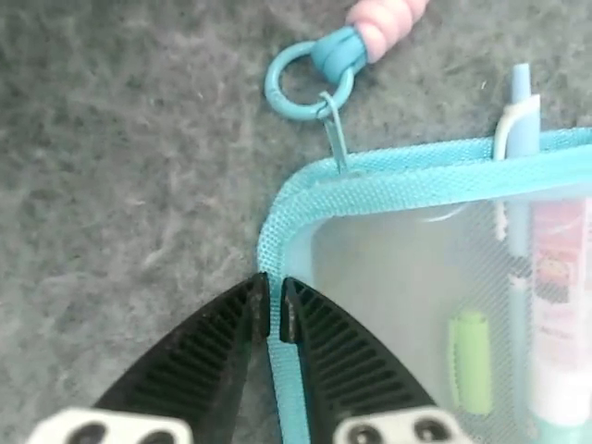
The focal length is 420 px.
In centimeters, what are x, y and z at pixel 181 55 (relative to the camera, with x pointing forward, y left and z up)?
(10.7, 3.2, 4.3)

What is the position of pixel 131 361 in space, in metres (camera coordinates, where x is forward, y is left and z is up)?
(0.119, 0.050, -0.040)

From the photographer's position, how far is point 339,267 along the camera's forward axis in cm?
13.7

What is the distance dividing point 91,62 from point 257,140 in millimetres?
44

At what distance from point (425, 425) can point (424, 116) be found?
0.318 feet

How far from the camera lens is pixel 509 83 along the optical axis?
0.150m

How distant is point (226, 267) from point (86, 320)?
0.039 meters

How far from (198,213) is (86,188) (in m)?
0.028

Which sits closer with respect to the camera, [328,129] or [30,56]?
[30,56]

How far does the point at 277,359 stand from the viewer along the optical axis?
12.7 centimetres

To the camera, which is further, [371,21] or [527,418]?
[527,418]

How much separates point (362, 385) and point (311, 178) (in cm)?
6.2

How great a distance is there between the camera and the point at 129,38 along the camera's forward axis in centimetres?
10.2

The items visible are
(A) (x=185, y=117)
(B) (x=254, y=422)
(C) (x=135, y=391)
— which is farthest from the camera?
(B) (x=254, y=422)

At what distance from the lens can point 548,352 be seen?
0.150 metres

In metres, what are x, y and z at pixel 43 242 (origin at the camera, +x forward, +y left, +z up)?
(0.105, 0.066, -0.005)

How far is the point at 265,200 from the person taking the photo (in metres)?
0.123

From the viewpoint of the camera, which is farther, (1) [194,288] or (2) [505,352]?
(2) [505,352]

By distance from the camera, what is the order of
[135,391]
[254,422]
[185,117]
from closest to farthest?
[135,391] < [185,117] < [254,422]

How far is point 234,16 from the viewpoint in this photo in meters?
0.110

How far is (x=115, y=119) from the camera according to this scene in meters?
0.105

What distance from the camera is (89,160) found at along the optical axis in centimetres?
10.5

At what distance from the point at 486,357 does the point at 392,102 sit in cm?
10.2
